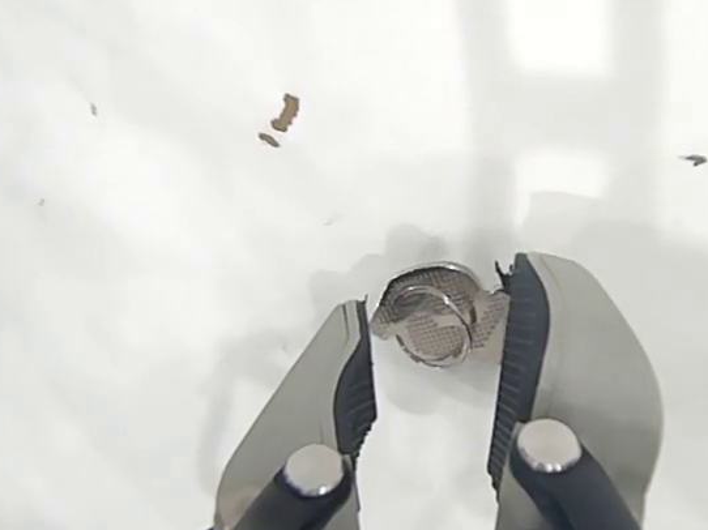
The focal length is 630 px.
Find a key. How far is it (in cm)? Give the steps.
Pixel: (435, 320)
Edge pixels: (423, 365), (464, 268)
Size in the image = √((464 - 423)² + (365 - 268)²) = 105 px
Physical size ≈ 2.2 cm
Depth = focal length × physical size / size in the image = 630 × 2.2 / 105 = 13.2 cm
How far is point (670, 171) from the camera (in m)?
0.112
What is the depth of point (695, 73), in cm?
10.2
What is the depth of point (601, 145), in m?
0.112
